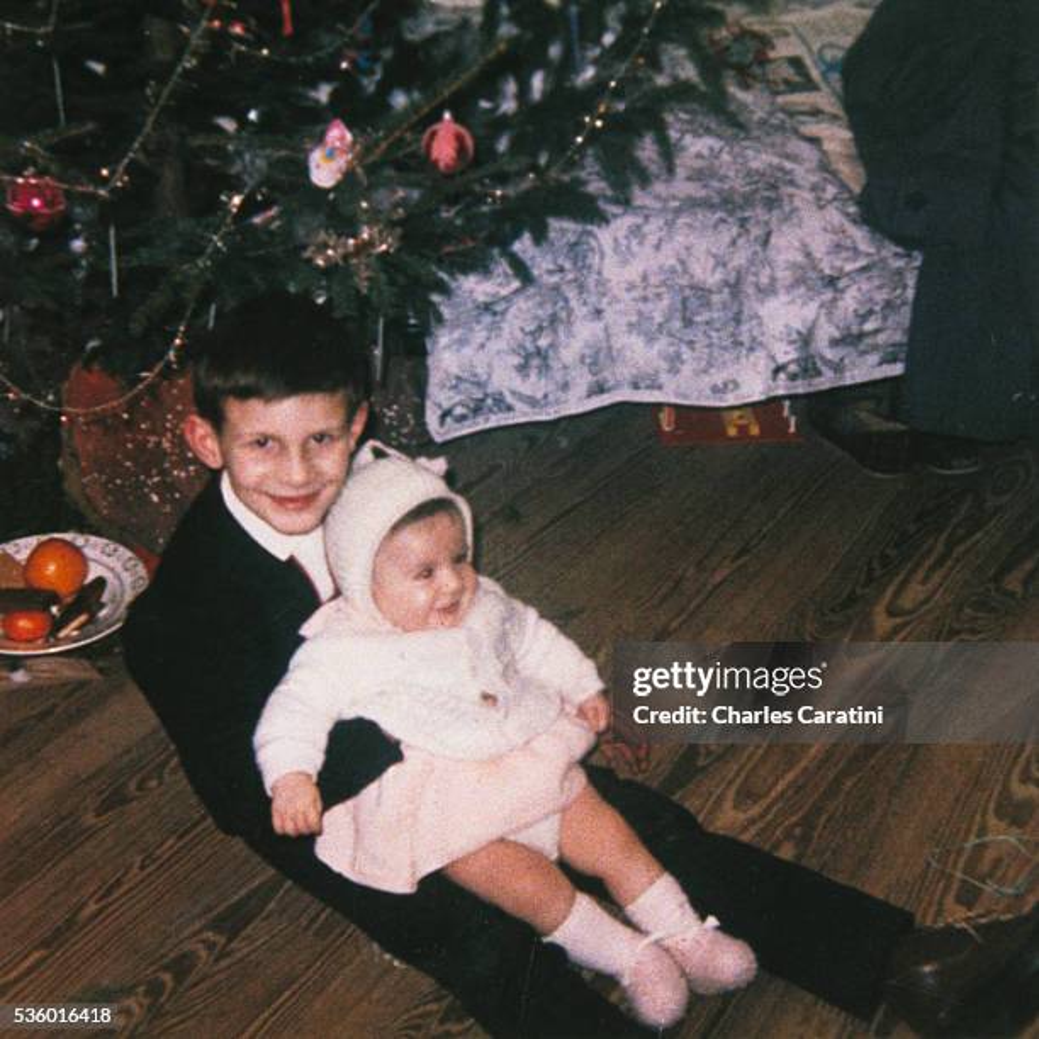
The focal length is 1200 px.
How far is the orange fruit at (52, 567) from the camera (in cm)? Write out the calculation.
Endpoints: (28, 556), (87, 578)
True size ≈ 8.8 cm
Apparent size = sqrt((87 - 28)^2 + (578 - 556)^2) = 63 px
Distance = focal length * true size / apparent size = 1200 * 8.8 / 63 = 167.6 cm
